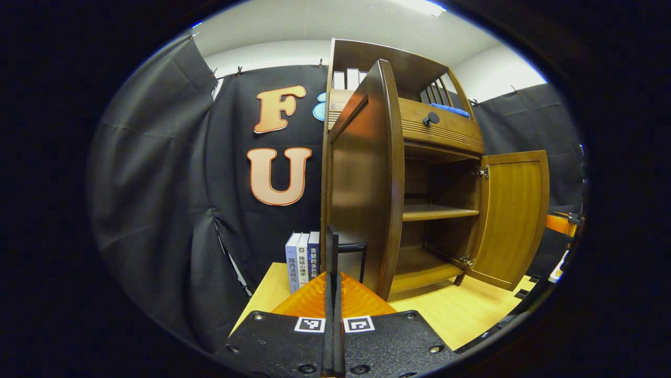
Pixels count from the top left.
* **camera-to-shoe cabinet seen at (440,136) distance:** 38.9 cm.
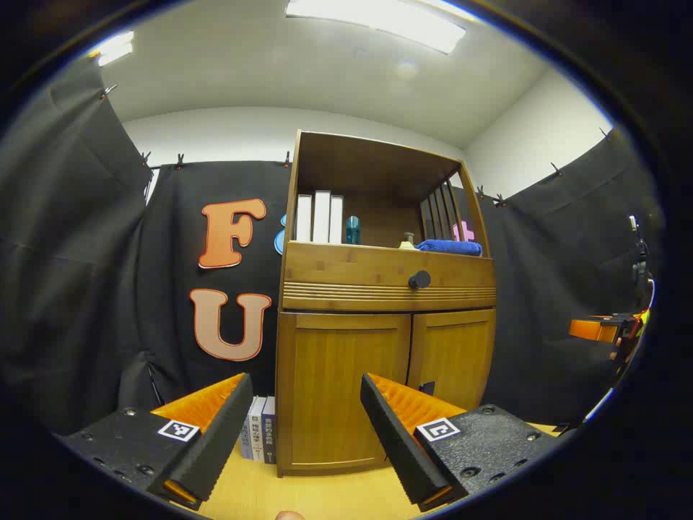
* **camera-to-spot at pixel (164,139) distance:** 126.7 cm.
